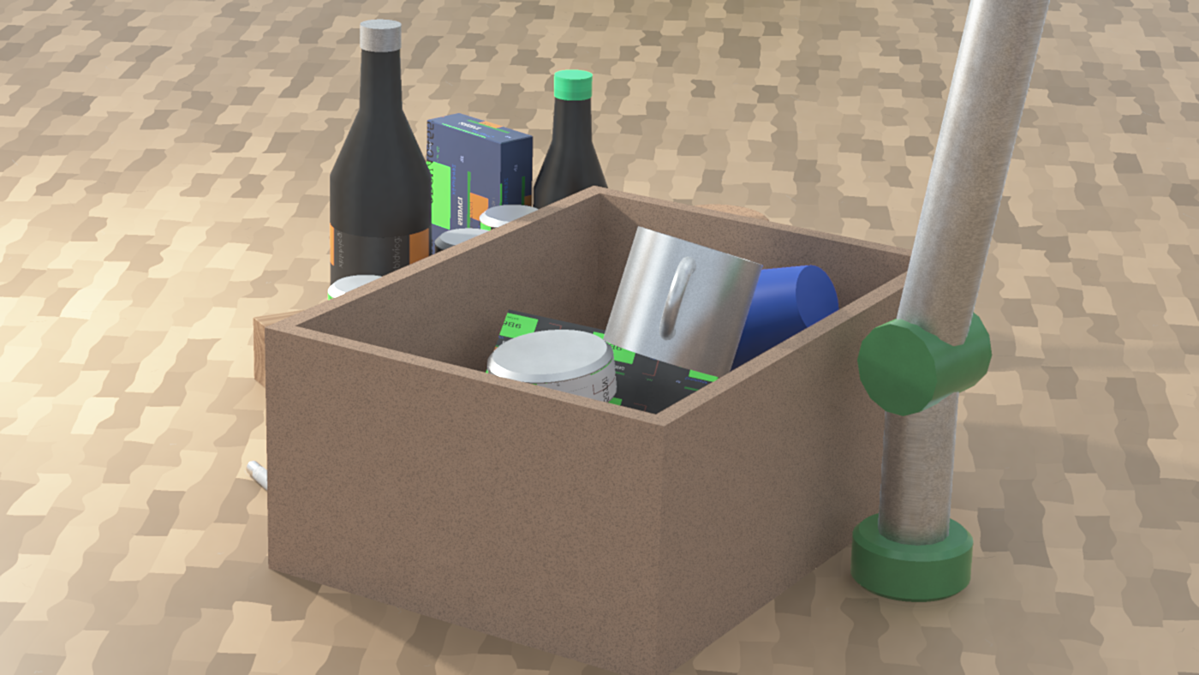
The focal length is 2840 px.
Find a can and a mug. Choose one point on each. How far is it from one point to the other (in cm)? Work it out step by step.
Can: pixel (558, 362), depth ≈ 188.5 cm
Mug: pixel (683, 303), depth ≈ 188.3 cm
Offset across the image ≈ 9.1 cm
Depth offset = 188.5 − 188.3 = 0.2 cm
Total distance = √(offset across the image² + depth offset²) = √(9.1² + 0.2²) = 9.1 cm
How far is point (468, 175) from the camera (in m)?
2.271
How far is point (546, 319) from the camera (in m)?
2.016
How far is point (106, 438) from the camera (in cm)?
210.0
